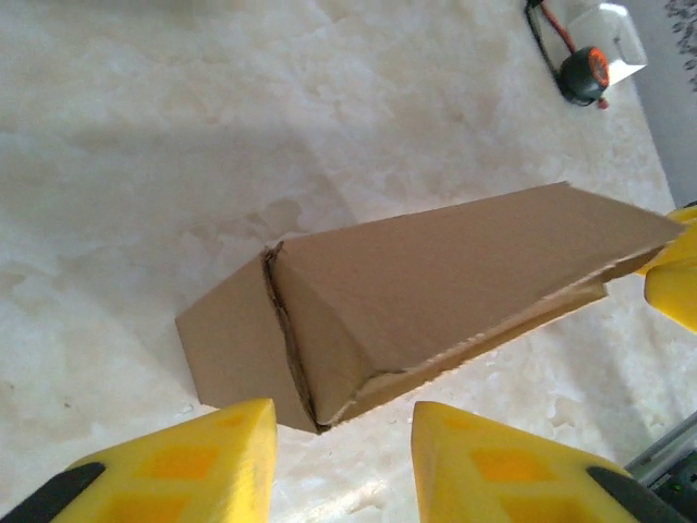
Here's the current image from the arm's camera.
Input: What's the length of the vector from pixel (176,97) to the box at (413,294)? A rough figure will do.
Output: 222 mm.
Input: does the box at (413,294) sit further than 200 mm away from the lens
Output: No.
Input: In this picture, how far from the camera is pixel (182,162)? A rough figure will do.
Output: 262 mm.
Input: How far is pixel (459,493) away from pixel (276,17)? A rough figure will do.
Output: 346 mm.
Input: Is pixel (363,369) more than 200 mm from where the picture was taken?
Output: No.
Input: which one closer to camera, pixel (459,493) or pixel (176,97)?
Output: Pixel (459,493).
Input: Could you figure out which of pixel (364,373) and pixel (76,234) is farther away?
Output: Pixel (76,234).
